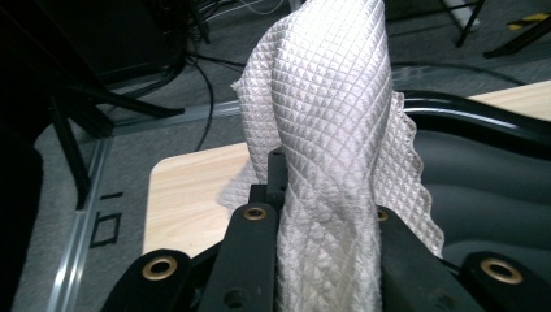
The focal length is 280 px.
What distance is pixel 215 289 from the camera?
5.3 centimetres

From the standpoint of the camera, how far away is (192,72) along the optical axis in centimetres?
143.0

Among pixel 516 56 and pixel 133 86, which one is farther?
pixel 133 86

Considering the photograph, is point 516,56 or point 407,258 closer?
point 407,258

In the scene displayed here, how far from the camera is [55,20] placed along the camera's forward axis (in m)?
1.054

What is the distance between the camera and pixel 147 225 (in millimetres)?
359

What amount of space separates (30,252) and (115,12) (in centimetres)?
98.4

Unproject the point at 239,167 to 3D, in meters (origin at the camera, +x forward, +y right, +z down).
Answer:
(0.383, -0.048, 0.015)

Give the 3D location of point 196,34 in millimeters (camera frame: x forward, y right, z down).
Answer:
(1553, -433, -673)

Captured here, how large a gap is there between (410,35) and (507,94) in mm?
1122

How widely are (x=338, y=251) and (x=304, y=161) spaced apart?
0.081 feet

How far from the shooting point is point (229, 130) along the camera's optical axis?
3.958ft

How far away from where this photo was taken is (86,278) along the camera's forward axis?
38.36 inches

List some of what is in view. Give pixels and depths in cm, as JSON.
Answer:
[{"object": "white quilted cloth", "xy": [325, 117], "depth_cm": 8.1}]

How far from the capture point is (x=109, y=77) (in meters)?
1.372

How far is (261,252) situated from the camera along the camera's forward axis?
0.209 ft

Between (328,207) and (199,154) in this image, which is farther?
(199,154)

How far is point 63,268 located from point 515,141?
51.34 inches
